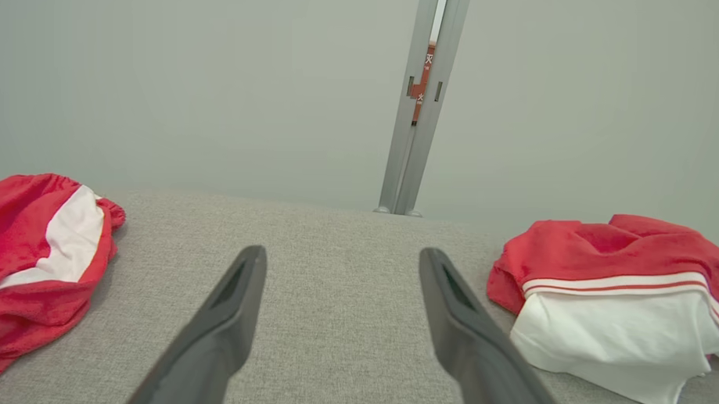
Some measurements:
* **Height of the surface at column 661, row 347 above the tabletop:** 5.1 cm.
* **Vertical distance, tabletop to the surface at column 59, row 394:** 0.0 cm.
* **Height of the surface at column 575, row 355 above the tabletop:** 2.6 cm.
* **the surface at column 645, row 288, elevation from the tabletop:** 7.1 cm.
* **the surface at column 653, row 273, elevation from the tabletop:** 7.8 cm.
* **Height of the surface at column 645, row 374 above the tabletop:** 2.7 cm.
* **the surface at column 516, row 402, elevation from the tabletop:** 15.4 cm.
